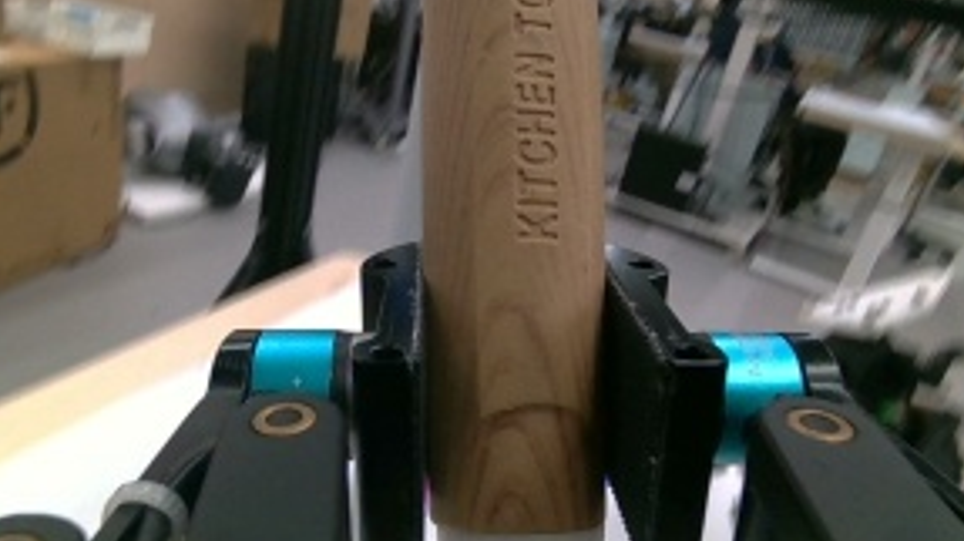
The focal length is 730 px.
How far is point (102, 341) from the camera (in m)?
1.58
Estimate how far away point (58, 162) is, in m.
1.71
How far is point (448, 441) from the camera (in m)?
0.09
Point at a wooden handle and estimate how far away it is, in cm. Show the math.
Location: (512, 169)
Edges: (424, 204), (599, 204)
Size in the image = 599 - 424 = 175 px
Real size ≈ 2.0 cm
Distance from the camera = focal length × real size / size in the image = 730 × 2.0 / 175 = 8.3 cm
